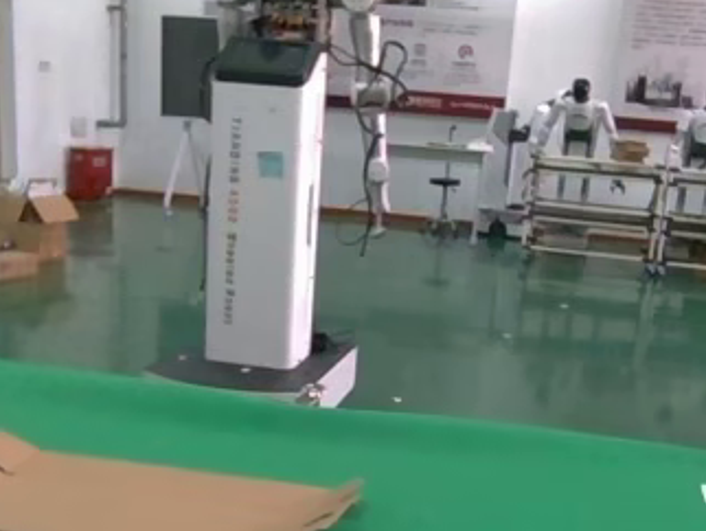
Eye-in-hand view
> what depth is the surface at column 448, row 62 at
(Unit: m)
about 6.87 m
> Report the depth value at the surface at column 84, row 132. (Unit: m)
about 7.19 m
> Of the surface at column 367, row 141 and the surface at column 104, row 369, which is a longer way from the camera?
the surface at column 104, row 369
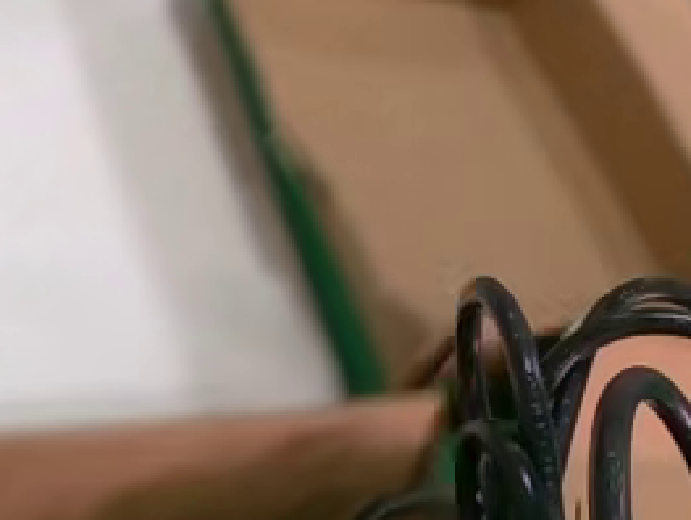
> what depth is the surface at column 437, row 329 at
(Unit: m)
about 0.34 m
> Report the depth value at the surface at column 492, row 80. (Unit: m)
about 0.52 m
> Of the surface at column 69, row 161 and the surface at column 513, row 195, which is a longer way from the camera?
the surface at column 513, row 195
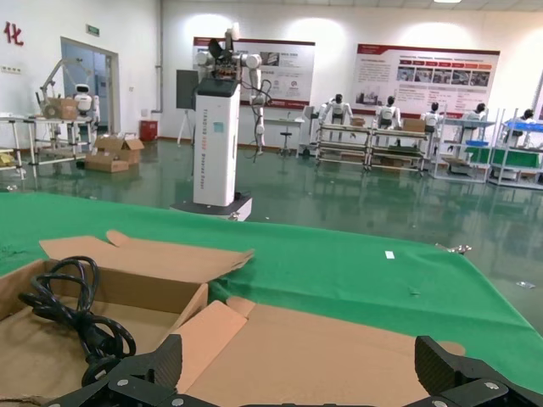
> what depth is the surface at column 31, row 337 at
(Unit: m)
about 0.38 m
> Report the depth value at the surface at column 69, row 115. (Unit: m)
about 4.32 m
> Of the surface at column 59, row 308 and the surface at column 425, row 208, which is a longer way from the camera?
the surface at column 425, row 208
